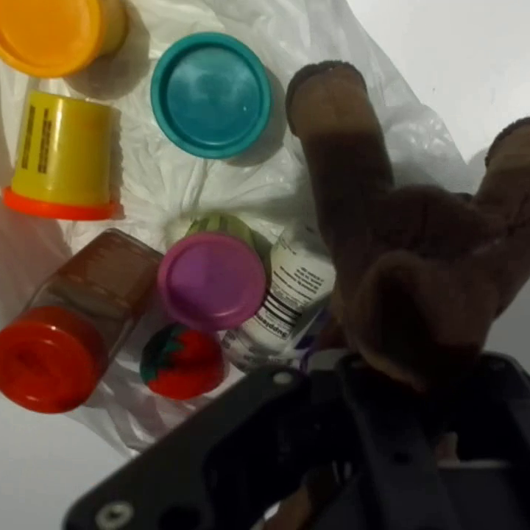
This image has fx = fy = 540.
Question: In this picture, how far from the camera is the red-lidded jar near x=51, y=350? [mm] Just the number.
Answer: 211

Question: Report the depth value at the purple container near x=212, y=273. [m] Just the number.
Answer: 0.258

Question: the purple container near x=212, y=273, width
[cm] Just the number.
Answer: 5.1

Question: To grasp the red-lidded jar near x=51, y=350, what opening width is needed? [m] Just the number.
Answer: 0.041

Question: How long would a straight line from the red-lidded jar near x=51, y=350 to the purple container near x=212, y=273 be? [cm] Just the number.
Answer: 7.8

